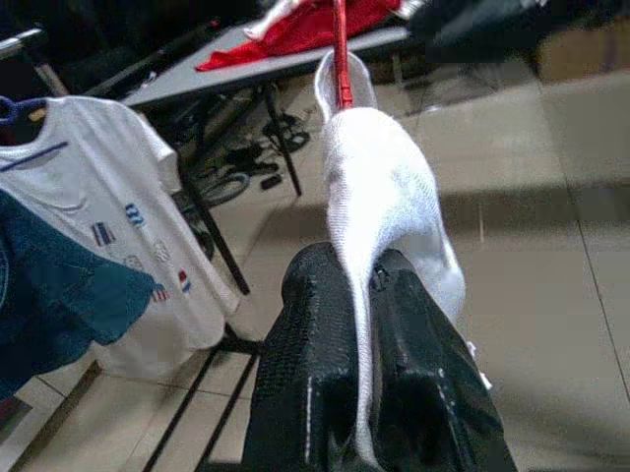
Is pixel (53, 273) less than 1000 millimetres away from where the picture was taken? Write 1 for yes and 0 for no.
1
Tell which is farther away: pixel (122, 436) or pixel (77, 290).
pixel (122, 436)
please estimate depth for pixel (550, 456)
770 millimetres
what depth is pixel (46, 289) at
589 millimetres
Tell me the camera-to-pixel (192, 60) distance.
1103 millimetres
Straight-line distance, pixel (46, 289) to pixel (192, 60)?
766 millimetres
